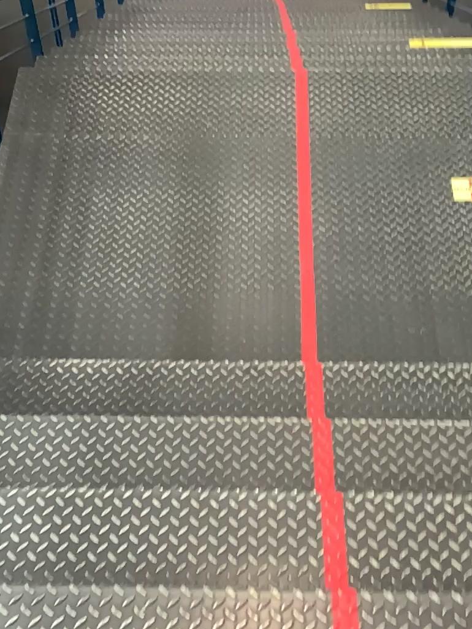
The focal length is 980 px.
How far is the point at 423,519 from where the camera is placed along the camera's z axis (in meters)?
2.23

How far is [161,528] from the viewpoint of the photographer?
7.14 ft

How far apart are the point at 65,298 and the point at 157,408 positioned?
699mm

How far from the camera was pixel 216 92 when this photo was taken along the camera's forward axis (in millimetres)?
3854

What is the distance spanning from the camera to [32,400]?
2.71 m

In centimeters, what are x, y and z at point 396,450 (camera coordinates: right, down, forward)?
(41, 35, 250)

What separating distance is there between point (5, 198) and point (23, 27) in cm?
126

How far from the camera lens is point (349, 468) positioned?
2429mm

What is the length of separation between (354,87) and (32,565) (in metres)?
2.56

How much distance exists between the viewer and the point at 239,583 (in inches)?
78.5

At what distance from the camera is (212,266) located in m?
3.30

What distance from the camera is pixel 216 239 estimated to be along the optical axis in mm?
3373

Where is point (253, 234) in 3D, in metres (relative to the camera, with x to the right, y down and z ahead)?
(0.06, -0.28, 3.38)

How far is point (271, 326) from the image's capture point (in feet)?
10.2

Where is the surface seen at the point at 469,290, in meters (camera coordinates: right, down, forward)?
(0.77, -0.08, 3.24)

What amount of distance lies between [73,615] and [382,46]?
3358 mm
